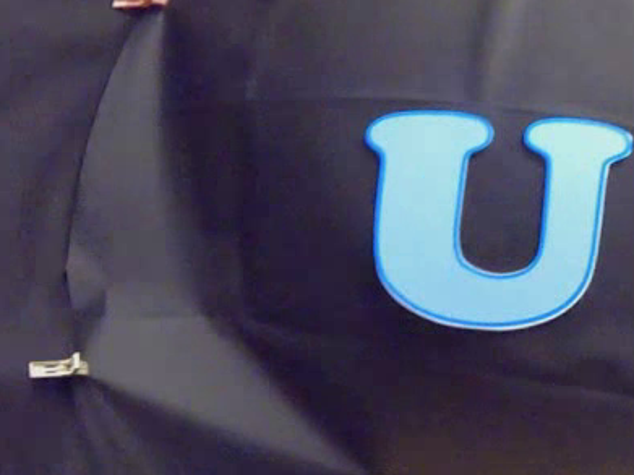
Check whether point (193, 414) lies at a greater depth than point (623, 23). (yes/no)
Yes
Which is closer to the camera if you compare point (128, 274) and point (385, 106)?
Point (385, 106)
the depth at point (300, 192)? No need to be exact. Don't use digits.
Thirty-one inches
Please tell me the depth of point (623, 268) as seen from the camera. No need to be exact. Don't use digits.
Twenty-two inches
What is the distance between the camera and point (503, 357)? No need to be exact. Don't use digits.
Twenty-five inches
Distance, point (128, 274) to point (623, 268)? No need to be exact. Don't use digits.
Thirty-two inches
